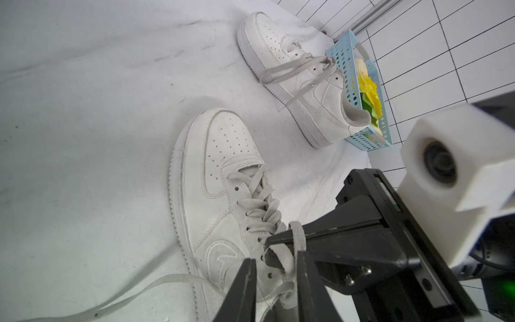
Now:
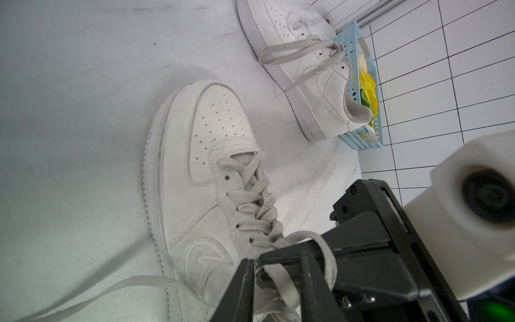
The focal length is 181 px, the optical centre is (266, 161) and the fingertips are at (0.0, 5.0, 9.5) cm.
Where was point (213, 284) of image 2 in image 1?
[230, 277]
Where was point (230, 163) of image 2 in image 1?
[238, 176]
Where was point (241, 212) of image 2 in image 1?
[250, 216]
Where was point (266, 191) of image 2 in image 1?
[270, 197]
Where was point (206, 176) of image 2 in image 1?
[219, 189]
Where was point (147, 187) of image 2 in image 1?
[173, 202]
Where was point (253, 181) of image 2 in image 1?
[258, 190]
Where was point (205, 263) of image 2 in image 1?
[223, 261]
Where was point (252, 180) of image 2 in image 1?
[258, 189]
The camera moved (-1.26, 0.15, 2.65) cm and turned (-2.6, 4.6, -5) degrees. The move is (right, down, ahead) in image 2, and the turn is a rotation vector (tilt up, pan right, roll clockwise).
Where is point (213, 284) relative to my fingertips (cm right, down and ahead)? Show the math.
In image 1: (230, 277)
Lens distortion: small
Corrected for the turn = (230, 277) rotated by (2.6, -4.6, 5) degrees = (206, 264)
Disparity in y = 264 − 284 = -20 px
Pixels from centre = 264 − 161 = 103 px
Depth = (focal length × move down − pixels from centre × move ahead) / disparity = (181 × 0.15 − 103 × 2.65) / (-20) = (27.15 − 272.95) / (-20) = -245.8 / (-20) = 12.3 cm
Right of the camera ≈ -3.6 cm
Down from the camera ≈ 7.8 cm
Offset = (right, down, depth) − fingertips = (-3.6, 7.8, 12.3) − (0.0, 5.0, 9.5) = (-3.6, 2.8, 2.8) cm
Would the fingertips close on that exact spot? no
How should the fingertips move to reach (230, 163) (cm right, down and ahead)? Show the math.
In image 1: (238, 176)
Lens distortion: small
Corrected for the turn = (238, 176) rotated by (2.6, -4.6, 5) degrees = (222, 165)
Disparity in x = 222 − 230 = -8 px, too small to triangulate
Depth by eye ≈ 14.8 cm
Right of the camera = (x − centre x) × depth / focal length = (230 − 266) × 14.8 / 181 = -2.9 cm
Down from the camera = (y − centre y) × depth / focal length = (163 − 161) × 14.8 / 181 = 0.2 cm
Offset = (right, down, depth) − fingertips = (-2.9, 0.2, 14.8) − (0.0, 5.0, 9.5) = (-2.9, -4.8, 5.3) cm
Would the fingertips close on that exact spot? no
